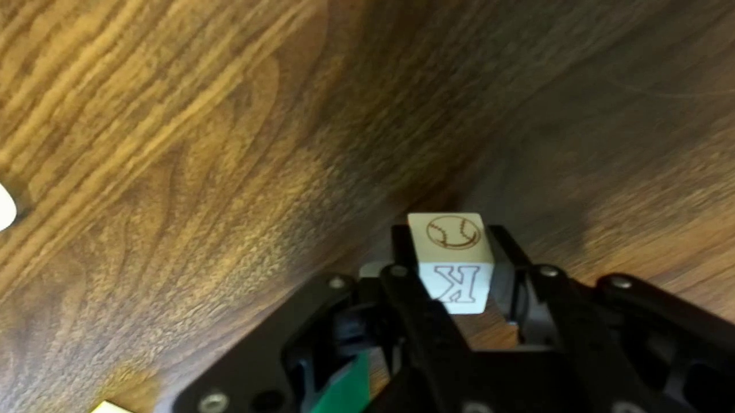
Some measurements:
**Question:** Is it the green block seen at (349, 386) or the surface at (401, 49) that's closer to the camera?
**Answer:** The surface at (401, 49).

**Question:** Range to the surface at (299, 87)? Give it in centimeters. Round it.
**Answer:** 16 centimeters.

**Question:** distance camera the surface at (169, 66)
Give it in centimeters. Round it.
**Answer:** 15 centimeters.

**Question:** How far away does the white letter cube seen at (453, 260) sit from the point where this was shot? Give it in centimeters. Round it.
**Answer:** 15 centimeters.

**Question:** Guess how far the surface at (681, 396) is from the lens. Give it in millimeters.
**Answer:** 102 millimeters.

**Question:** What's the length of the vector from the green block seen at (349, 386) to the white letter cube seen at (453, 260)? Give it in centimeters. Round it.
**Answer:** 9 centimeters.

